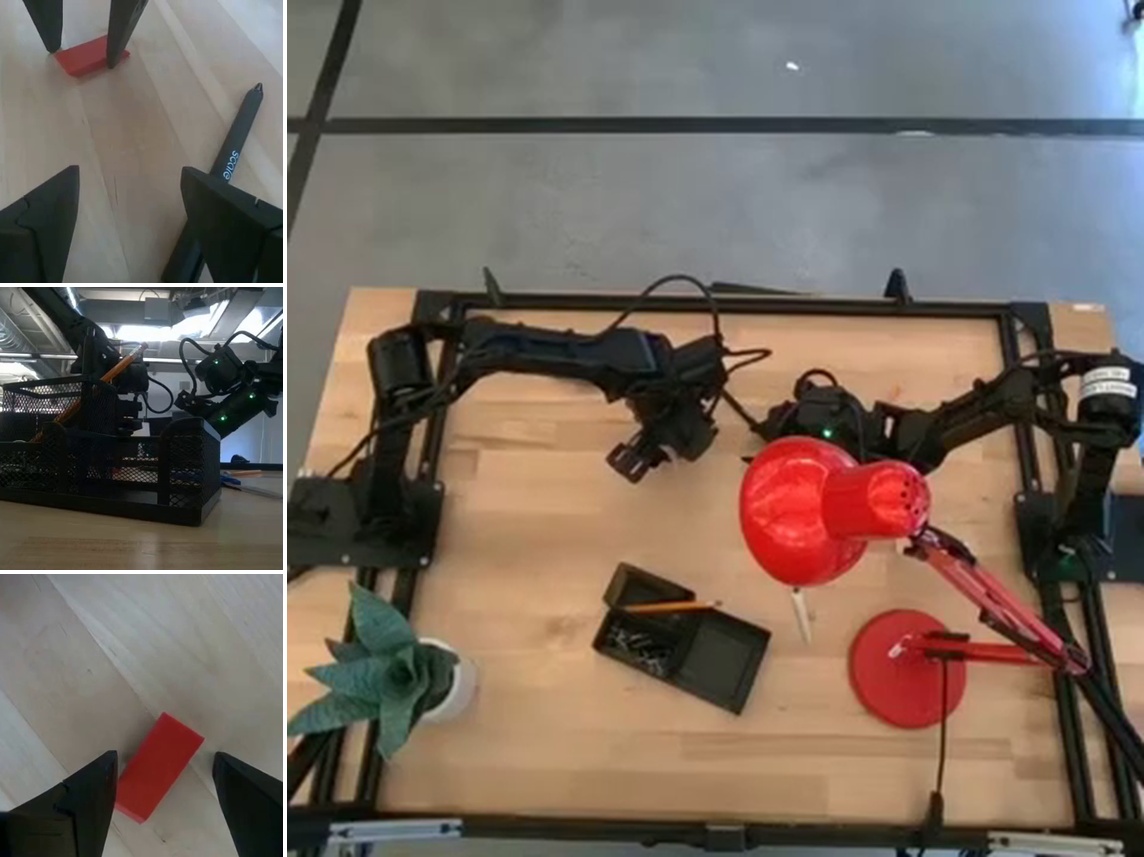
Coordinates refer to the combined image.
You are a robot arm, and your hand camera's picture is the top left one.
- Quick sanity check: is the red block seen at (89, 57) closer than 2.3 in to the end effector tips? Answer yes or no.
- no
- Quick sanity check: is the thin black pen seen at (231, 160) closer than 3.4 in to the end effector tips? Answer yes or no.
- yes
